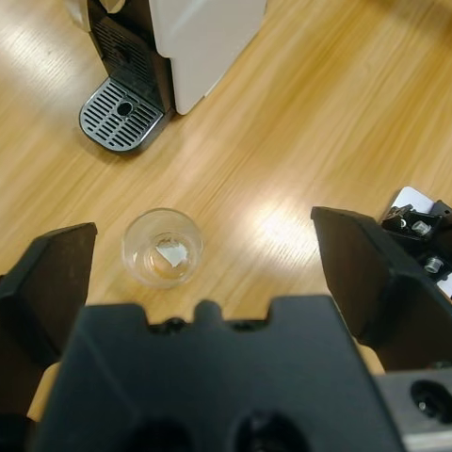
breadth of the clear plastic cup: 92 mm
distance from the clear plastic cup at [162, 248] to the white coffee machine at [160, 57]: 187 mm
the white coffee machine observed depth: 253 mm
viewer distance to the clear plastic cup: 323 mm
